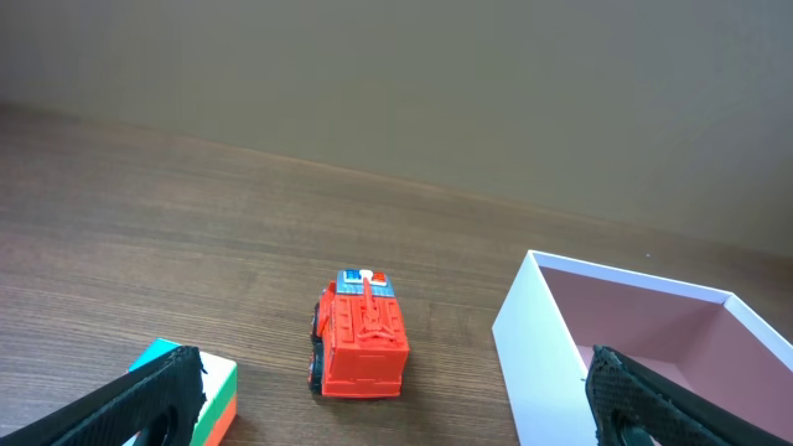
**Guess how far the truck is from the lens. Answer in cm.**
24.3 centimetres

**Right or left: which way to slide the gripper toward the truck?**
left

